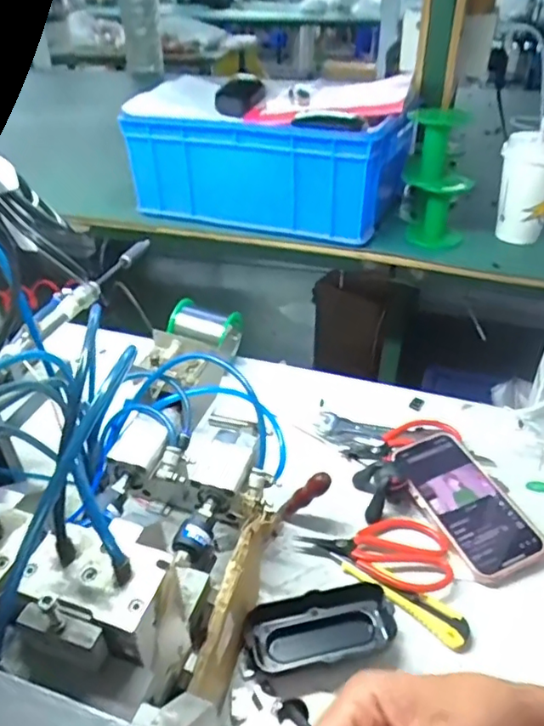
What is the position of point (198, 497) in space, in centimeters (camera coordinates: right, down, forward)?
(-5.8, 10.6, 43.9)

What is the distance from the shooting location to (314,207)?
639 millimetres

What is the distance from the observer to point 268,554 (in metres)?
0.50

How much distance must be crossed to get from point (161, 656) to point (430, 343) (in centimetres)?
138.8

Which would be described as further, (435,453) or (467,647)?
(435,453)

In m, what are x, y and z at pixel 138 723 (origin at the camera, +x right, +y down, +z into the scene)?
(-0.049, 0.132, 0.203)

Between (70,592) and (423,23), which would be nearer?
(70,592)

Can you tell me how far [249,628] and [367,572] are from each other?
110mm

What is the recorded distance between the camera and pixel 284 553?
497mm

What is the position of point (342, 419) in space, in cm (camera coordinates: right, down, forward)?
(7.9, 6.3, 62.1)

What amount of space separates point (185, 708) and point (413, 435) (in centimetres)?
40.1

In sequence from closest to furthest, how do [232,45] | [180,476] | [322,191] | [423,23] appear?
[180,476] < [322,191] < [423,23] < [232,45]

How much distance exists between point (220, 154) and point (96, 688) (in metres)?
0.58

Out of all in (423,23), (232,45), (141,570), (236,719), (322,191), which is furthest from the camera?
(232,45)

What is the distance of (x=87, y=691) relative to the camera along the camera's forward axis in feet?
0.83

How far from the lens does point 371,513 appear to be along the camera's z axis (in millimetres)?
513

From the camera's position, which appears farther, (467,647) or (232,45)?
(232,45)

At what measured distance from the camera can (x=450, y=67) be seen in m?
0.72

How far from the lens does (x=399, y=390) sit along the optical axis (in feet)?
2.18

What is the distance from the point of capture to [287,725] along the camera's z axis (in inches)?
14.95

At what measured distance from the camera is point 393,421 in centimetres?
64.2

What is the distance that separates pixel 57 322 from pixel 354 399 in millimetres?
341

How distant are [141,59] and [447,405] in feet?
4.76
